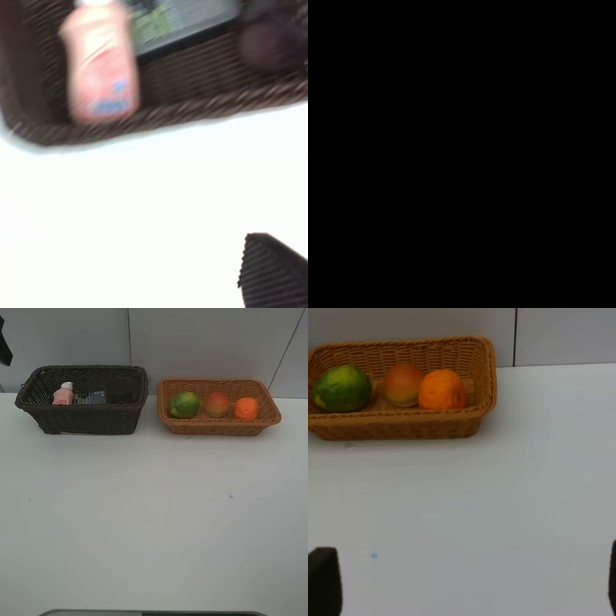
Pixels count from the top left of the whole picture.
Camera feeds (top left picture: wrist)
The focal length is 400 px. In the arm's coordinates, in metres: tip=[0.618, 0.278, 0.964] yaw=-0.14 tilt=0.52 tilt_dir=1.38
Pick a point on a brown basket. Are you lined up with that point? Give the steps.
Brown basket: at (154, 120)
Going straight down, the gripper lands at: (99, 214)
Offset right in the image ≈ 0.034 m
Offset up in the image ≈ 0.065 m
Image right, in the arm's axes = (cos(yaw), sin(yaw)) = (cos(-0.14), sin(-0.14)) = (0.990, -0.140)
Image up, in the arm's axes = (-sin(yaw), cos(yaw)) = (0.140, 0.990)
Move = offset right · image right + offset up · image up = 0.034 · (0.990, -0.140) + 0.065 · (0.140, 0.990) = (0.043, 0.060) m
Goal = tip + move = (0.618, 0.278) + (0.043, 0.060) = (0.661, 0.338) m
Length of the move = √(0.043² + 0.060²) = 0.074 m
Lined up (within 0.02 m)? 0.074 ≥ 0.02, so no
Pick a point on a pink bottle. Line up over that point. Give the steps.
Pink bottle: at (99, 70)
Going straight down, the gripper lands at: (99, 214)
Offset right in the image ≈ -0.001 m
Offset up in the image ≈ 0.114 m
Image right, in the arm's axes = (cos(yaw), sin(yaw)) = (cos(-0.14), sin(-0.14)) = (0.990, -0.140)
Image up, in the arm's axes = (-sin(yaw), cos(yaw)) = (0.140, 0.990)
Move = offset right · image right + offset up · image up = -0.001 · (0.990, -0.140) + 0.114 · (0.140, 0.990) = (0.015, 0.113) m
Goal = tip + move = (0.618, 0.278) + (0.015, 0.113) = (0.633, 0.391) m
Length of the move = √(0.015² + 0.113²) = 0.114 m
Already lined up (within 0.02 m)? 0.114 ≥ 0.02, so no
